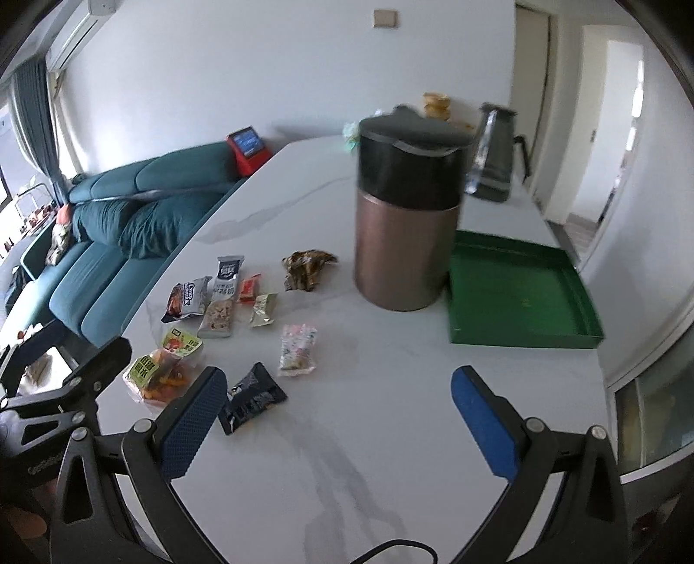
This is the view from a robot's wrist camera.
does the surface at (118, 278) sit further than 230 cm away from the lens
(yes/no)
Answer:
No
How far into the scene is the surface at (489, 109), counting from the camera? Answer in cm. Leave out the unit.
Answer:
43.3
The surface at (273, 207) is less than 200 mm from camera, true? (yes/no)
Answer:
No
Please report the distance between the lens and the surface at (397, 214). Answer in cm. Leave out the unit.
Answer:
26.9
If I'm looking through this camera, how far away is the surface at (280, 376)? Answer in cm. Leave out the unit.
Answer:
31.7
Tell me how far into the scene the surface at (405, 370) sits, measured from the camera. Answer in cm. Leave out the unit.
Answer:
31.5
